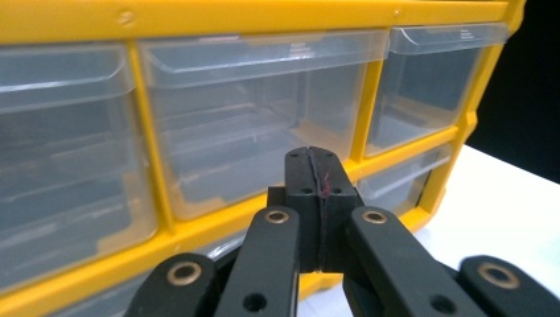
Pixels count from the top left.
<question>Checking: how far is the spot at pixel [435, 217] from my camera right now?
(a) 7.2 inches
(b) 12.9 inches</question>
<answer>(b)</answer>
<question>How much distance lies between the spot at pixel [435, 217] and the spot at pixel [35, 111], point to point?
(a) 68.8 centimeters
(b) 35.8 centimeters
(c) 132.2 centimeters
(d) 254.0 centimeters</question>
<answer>(b)</answer>
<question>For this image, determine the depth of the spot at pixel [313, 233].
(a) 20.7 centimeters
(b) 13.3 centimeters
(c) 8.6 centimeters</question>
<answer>(c)</answer>
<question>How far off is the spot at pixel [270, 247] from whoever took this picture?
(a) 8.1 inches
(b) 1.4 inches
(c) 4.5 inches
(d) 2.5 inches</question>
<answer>(d)</answer>
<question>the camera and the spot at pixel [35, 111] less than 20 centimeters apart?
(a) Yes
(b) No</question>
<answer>(a)</answer>
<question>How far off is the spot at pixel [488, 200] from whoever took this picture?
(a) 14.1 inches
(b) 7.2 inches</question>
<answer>(a)</answer>
